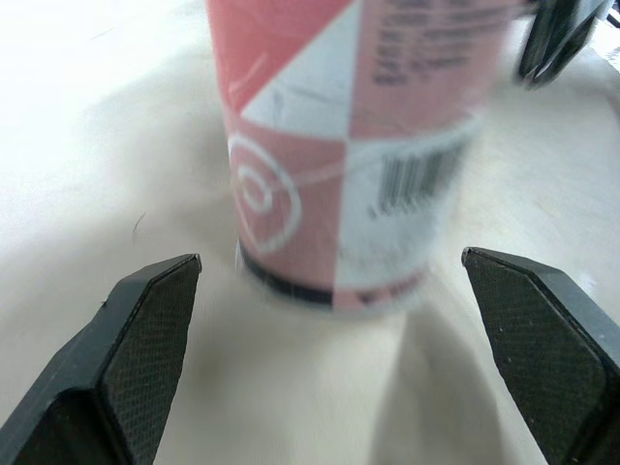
Range to the surface at (530, 363)?
Answer: 0.073 m
How far off is the surface at (261, 255) from whoever took this picture?
Answer: 0.101 m
For the log: distance between the surface at (261, 255) and the surface at (183, 330)?
Answer: 0.027 m
What's the depth of the surface at (356, 372) in this frame?
Answer: 0.094 m
What's the camera depth reading for the surface at (445, 130)?
Answer: 0.075 m
Report the depth value at the surface at (183, 330).
Answer: 0.090 m
